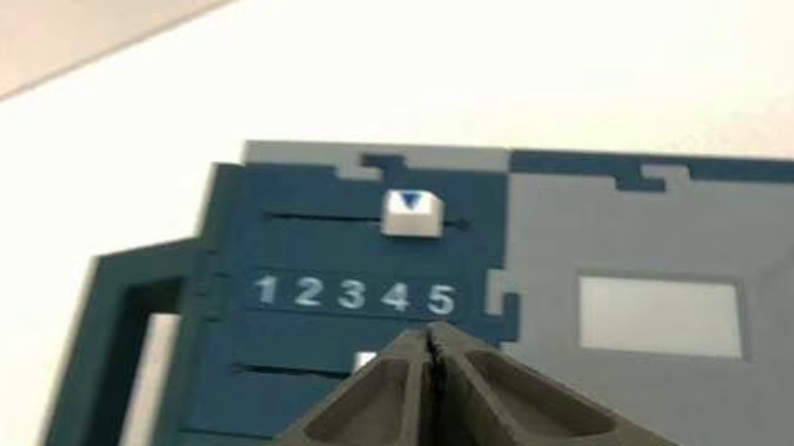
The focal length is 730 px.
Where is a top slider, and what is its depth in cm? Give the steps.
Location: (409, 212)
Edge pixels: (382, 213), (443, 213)
Apparent size = 443 − 382 = 61 px
True size ≈ 2.0 cm
Depth = focal length × true size ÷ apparent size = 730 × 2.0 ÷ 61 = 23.9 cm
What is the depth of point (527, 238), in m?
0.25
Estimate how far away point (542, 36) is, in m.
0.39
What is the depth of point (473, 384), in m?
0.11
